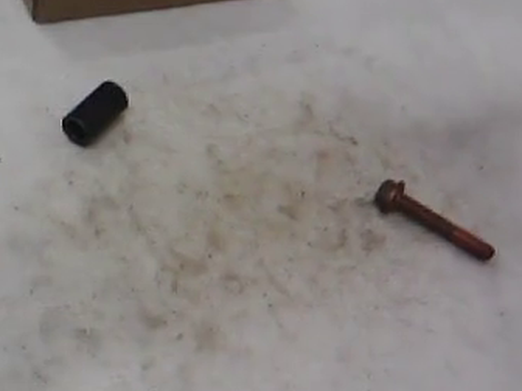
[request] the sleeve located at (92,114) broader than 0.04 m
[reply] No.
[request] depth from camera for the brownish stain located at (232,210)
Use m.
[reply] It's 0.399 m away.
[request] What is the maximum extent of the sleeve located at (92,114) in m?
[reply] Somewhere around 0.040 m.
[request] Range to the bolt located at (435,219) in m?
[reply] About 0.428 m from the camera.
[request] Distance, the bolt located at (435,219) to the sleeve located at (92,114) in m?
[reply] ~0.195 m
